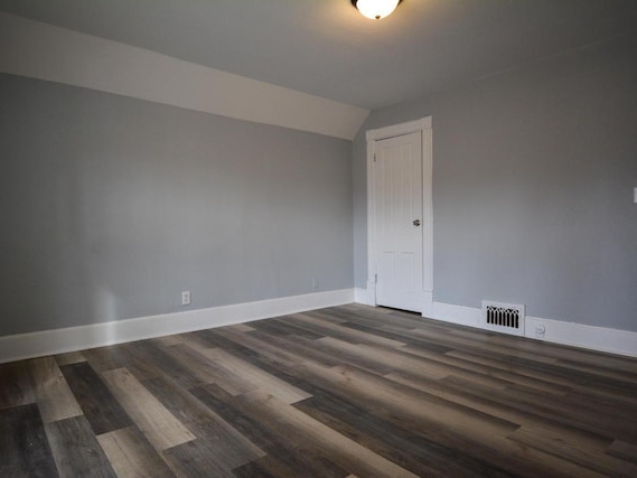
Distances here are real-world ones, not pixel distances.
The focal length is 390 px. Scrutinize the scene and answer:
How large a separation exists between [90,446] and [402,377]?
5.96 feet

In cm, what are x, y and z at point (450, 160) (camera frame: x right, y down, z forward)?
(138, -82, 410)

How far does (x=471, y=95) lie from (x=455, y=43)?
967mm

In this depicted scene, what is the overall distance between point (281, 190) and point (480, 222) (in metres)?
2.16

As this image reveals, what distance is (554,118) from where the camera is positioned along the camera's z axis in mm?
3354

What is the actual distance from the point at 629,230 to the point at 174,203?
3818 millimetres

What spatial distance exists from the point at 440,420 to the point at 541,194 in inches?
93.0

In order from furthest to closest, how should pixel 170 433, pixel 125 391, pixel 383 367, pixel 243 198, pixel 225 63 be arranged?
pixel 243 198
pixel 225 63
pixel 383 367
pixel 125 391
pixel 170 433

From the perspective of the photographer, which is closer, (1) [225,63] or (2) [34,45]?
(2) [34,45]

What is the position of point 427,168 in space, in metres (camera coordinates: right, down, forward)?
(1.19, -0.78, 4.30)

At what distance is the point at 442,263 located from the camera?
4.18 meters

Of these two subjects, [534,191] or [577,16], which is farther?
[534,191]

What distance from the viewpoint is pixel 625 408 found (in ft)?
7.10

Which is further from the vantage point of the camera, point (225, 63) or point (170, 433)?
point (225, 63)

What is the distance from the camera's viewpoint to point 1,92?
283cm

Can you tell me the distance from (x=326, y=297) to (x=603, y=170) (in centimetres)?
307

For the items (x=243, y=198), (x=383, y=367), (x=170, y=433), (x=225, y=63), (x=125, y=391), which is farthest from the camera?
(x=243, y=198)

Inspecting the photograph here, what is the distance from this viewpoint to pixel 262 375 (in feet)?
8.62

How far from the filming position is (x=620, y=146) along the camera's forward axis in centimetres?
303

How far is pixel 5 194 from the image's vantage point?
2.85 meters

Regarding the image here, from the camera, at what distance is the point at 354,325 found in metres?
4.00

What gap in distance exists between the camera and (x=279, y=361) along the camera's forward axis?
292 centimetres

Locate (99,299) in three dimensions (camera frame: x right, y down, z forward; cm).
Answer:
(-188, 52, 325)
